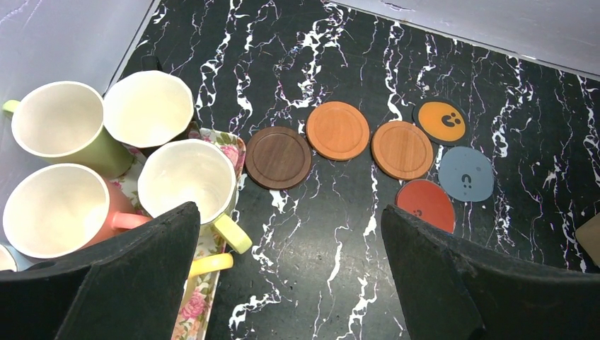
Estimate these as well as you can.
Along the image's vertical axis, the floral tray at pixel (194, 313) is displaced from the dark brown coaster at pixel (278, 150) in this direction: down.
Horizontal move in the image needed to bring the marked orange coaster at pixel (338, 131) to the floral tray at pixel (194, 313): left.
The way the grey-blue coaster at pixel (465, 176) must go, vertically in the frame, to land at the floral tray at pixel (194, 313) is down.
To reach the grey-blue coaster at pixel (465, 176), the dark brown coaster at pixel (278, 150) would have to move horizontally in the image, toward the right.
